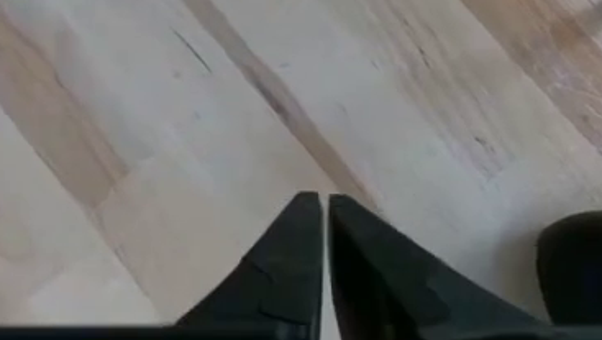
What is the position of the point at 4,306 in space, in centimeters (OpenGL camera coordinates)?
(-12.8, -5.8, -22.6)

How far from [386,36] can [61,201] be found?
0.505 ft

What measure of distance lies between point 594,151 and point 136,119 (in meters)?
0.187

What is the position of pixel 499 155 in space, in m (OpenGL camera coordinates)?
(0.079, 0.006, -0.216)

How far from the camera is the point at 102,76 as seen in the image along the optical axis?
0.728ft

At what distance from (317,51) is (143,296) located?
125mm

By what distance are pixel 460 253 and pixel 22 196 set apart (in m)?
0.185

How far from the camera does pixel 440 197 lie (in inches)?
8.57

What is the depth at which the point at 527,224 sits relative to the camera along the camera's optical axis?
0.217 metres

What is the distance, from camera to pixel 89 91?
22.2cm

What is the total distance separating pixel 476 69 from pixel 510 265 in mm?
79

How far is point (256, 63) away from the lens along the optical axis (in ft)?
0.719

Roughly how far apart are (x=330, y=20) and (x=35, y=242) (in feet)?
0.516

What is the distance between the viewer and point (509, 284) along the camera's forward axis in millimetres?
218

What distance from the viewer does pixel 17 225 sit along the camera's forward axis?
0.225m

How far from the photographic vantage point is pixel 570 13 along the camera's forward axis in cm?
21.4

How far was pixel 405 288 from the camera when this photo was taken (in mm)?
69

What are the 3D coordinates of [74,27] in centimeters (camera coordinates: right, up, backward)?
(-9.9, 6.2, -22.2)
